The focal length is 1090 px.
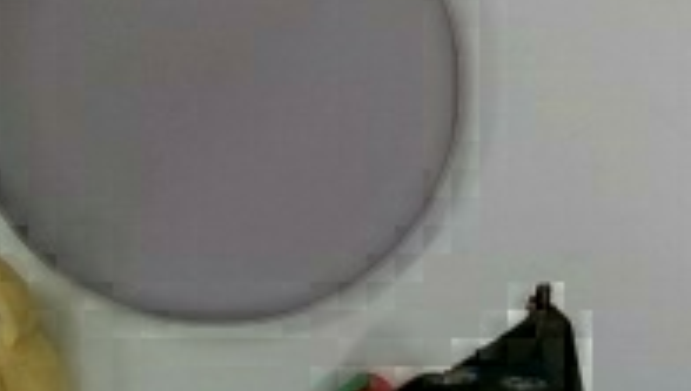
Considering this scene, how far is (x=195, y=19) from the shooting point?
1.706 ft

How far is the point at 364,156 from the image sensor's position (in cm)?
51.6

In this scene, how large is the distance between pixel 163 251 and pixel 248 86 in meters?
0.087

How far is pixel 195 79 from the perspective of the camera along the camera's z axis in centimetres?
52.3

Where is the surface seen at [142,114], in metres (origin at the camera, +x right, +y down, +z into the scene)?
(-0.093, -0.038, 0.526)

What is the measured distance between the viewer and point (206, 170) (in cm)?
52.5

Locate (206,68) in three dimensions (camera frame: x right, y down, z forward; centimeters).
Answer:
(-6.4, -5.9, 52.2)

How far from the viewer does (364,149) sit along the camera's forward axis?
51.6 centimetres

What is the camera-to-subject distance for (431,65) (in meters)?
0.510

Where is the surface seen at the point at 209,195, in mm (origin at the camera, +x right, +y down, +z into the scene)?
(-63, 0, 526)

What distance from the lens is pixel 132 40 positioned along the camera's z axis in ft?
1.716

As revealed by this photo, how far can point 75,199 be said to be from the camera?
53.3 cm

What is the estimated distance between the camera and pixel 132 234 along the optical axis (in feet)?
1.743
